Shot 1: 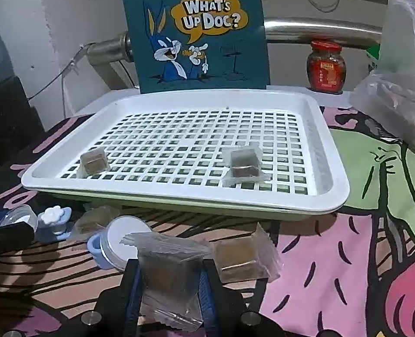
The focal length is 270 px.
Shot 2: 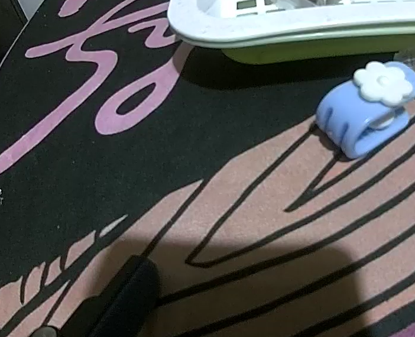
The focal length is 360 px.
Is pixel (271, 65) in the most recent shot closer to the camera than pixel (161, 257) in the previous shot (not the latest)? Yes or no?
No.
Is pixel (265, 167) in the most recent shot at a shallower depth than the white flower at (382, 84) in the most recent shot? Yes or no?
No.
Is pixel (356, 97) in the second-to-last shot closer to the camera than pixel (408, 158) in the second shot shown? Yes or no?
No.
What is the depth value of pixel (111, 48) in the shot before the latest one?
22.8 inches.
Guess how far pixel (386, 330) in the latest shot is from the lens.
3.7 inches.
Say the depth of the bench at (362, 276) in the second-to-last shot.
5.9 inches.
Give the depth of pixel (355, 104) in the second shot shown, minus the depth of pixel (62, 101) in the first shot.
-16.9 inches.
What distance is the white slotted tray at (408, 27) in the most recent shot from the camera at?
4.8 inches.
